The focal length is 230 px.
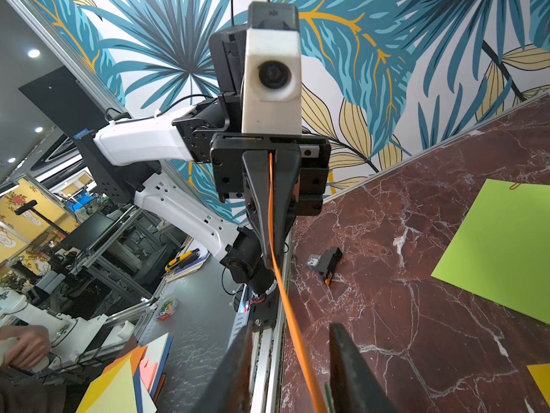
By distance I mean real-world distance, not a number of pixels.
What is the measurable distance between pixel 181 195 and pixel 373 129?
515 millimetres

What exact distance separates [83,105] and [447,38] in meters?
1.021

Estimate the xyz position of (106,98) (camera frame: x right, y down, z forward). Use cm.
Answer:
(-46.6, -28.0, 67.2)

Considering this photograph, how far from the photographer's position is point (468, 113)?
569 mm

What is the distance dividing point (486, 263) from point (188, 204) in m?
0.500

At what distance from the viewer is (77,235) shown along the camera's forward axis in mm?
1965

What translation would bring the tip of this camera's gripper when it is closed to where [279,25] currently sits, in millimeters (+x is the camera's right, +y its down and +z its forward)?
(-4, -144, 34)

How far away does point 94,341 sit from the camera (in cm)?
88.6

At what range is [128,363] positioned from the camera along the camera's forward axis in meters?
0.608

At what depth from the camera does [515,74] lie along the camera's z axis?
51.1cm

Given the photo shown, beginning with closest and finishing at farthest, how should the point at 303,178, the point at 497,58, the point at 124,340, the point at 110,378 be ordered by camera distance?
the point at 303,178, the point at 497,58, the point at 110,378, the point at 124,340

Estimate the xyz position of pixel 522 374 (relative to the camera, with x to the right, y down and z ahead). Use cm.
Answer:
(26.0, 16.5, 22.8)

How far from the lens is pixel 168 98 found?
661mm

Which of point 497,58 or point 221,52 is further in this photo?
point 497,58

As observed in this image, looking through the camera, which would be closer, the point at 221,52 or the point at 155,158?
the point at 221,52

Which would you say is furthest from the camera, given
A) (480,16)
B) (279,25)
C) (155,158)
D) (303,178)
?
(480,16)

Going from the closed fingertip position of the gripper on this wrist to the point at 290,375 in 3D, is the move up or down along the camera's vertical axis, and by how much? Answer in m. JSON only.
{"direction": "down", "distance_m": 0.207}

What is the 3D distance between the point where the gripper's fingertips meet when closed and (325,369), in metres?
0.324

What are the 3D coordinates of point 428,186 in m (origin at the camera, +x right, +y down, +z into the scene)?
(0.331, -0.040, 0.477)

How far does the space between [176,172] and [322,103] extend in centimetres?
50.9

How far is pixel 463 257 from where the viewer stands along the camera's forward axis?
33.8 cm

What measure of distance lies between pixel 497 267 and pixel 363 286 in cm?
19.1

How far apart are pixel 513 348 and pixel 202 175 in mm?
777

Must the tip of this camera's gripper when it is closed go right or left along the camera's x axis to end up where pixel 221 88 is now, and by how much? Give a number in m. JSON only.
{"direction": "left", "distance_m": 0.063}

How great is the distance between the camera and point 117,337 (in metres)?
0.806

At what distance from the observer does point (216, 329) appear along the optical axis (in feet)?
1.825

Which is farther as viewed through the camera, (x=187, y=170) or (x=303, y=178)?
(x=187, y=170)
